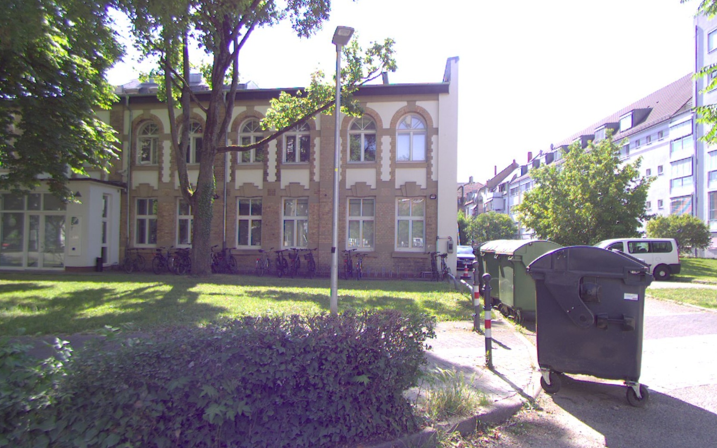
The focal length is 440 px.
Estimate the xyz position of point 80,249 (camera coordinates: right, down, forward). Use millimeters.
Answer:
(-11584, 994, 18115)

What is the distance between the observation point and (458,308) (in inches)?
327

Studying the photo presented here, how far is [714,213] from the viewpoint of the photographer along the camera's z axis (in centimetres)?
3542

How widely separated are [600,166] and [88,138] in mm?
29281

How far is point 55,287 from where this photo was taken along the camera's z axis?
9806 mm

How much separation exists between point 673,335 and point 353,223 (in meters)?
13.8

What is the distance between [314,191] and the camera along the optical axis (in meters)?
19.2

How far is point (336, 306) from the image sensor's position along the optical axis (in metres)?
8.05

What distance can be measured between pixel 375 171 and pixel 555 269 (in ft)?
48.8

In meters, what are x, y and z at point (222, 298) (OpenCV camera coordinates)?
(-2.72, 1.42, 8.72)

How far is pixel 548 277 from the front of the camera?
431 cm

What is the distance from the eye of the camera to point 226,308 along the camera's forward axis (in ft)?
24.7

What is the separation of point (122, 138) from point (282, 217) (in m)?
8.25

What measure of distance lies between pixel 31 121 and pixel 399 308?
37.9 feet

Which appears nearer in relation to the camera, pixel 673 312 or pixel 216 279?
pixel 673 312

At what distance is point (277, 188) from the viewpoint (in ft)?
63.5

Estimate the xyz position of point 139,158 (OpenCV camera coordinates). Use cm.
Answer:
(-1017, -289, 2029)

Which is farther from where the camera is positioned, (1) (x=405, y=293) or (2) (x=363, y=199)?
(2) (x=363, y=199)

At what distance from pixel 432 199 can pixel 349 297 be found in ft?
33.5

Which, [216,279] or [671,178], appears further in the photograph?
[671,178]

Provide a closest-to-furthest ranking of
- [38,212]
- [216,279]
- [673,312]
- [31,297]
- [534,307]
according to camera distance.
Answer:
[534,307] < [31,297] < [673,312] < [216,279] < [38,212]

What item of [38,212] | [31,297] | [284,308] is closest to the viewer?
[284,308]

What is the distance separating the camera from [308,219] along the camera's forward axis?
1917cm
